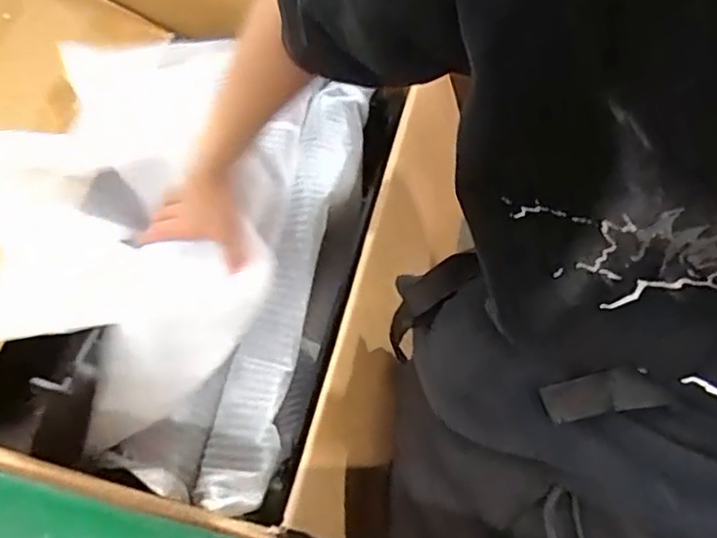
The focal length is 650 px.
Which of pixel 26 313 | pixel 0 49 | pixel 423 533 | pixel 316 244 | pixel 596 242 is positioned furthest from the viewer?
pixel 0 49

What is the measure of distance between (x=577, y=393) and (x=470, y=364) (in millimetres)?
75

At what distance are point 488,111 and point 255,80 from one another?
240 millimetres

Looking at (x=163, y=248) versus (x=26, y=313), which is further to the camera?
(x=163, y=248)

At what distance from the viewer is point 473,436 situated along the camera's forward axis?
1.426 feet

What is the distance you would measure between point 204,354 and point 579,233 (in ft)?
1.140

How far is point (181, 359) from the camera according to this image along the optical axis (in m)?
0.554

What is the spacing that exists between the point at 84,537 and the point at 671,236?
0.893ft

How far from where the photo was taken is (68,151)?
1.999 feet

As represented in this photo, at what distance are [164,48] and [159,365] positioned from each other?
379 mm

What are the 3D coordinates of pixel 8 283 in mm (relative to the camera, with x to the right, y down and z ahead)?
(-327, 13, 605)

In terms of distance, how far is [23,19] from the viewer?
744 mm

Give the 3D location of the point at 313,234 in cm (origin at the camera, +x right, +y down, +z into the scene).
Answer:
(-4.5, -3.5, 64.5)

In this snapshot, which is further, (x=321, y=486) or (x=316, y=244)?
(x=316, y=244)

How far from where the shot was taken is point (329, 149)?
70.3cm

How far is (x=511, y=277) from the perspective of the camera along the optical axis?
358 mm

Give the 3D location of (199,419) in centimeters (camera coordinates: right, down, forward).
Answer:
(-14.3, 13.5, 58.4)

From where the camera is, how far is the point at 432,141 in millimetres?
663

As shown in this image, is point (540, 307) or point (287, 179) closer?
point (540, 307)

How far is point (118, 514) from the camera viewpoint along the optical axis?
24.8cm

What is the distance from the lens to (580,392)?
387mm

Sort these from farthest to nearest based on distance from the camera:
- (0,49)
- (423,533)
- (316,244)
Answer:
(0,49) > (316,244) > (423,533)

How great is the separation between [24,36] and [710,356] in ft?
2.501
